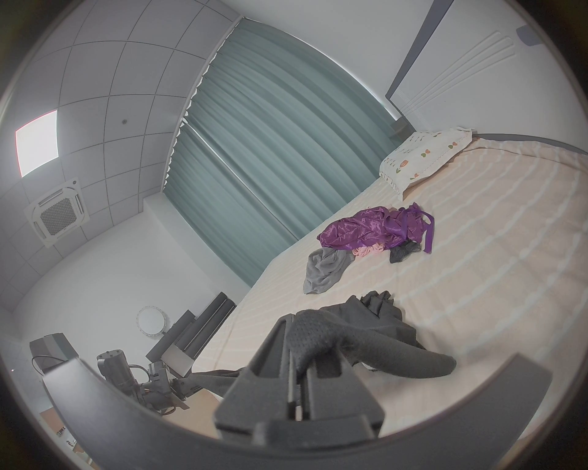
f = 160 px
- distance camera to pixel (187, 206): 2.57 m
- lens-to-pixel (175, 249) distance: 2.49 m
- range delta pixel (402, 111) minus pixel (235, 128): -0.84 m
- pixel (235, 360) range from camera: 0.57 m
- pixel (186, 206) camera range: 2.59 m
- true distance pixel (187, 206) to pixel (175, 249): 0.84 m
